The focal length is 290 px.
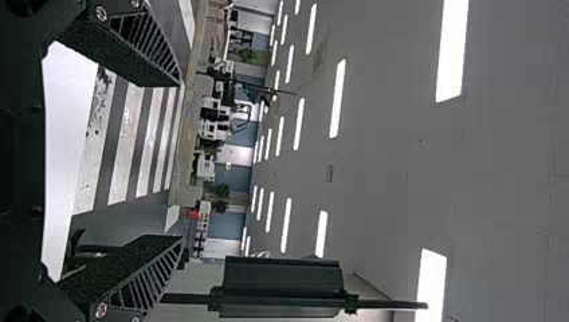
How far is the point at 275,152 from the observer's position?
933.4 centimetres

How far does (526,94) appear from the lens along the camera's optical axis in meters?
1.634

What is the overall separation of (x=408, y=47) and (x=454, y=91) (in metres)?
0.958

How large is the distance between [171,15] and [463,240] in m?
4.564

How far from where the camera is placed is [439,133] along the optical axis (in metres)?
2.298

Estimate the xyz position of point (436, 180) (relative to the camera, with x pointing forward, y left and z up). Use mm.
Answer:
(2244, -1141, -160)

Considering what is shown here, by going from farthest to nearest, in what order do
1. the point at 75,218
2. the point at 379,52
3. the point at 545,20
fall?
the point at 379,52 > the point at 75,218 > the point at 545,20

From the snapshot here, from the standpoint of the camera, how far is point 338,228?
12.884ft

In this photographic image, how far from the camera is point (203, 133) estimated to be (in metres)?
9.178

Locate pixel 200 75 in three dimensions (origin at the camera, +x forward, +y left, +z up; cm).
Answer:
(660.5, 200.8, 190.9)

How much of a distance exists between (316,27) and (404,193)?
5.291 meters

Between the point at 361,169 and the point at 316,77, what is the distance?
3.211 meters

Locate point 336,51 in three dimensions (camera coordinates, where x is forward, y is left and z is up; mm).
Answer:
(5127, -829, 1908)

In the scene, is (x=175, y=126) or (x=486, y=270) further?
(x=175, y=126)

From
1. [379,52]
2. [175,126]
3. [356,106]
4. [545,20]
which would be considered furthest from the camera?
[175,126]

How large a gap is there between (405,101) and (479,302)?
1.789 meters

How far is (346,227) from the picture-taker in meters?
3.688

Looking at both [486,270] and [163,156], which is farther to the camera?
[163,156]

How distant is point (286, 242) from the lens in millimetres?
6463

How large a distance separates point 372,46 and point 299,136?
318.8 centimetres

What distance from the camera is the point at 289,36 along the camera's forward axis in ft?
32.210

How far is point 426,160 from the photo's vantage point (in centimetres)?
240.8

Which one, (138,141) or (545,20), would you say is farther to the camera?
(138,141)
